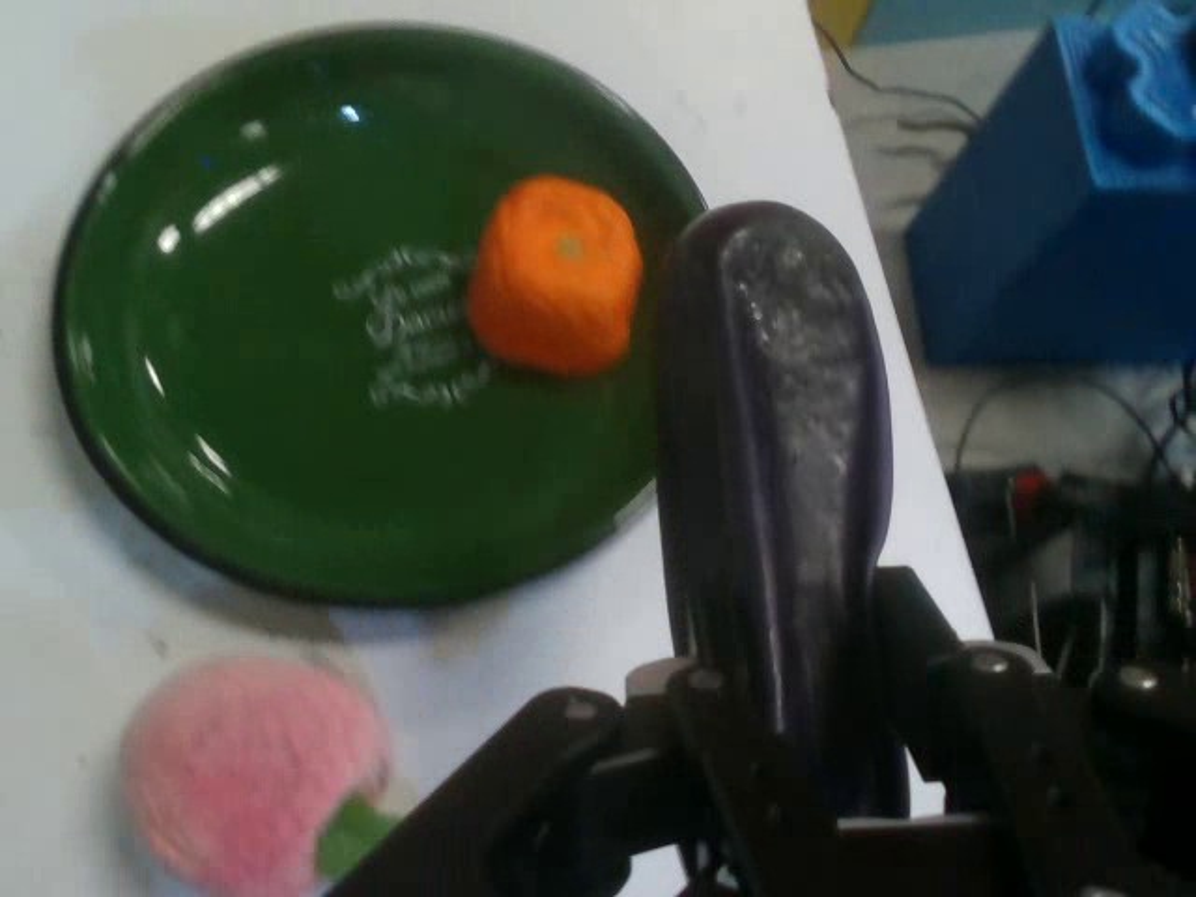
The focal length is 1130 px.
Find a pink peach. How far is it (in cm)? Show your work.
Location: (245, 763)
Endpoints: (116, 776), (387, 776)
Apparent span = 387 - 116 = 271 px
Actual span: about 7.0 cm
Distance = focal length * actual span / apparent span = 1130 * 7.0 / 271 = 29.2 cm
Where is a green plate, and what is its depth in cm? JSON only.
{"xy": [227, 357], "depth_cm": 38.3}
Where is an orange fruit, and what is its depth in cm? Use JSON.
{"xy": [555, 275], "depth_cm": 35.7}
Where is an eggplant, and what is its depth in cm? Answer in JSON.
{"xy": [770, 477], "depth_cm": 17.7}
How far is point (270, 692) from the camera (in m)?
0.305
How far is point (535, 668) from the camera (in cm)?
37.3
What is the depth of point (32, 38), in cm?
42.8
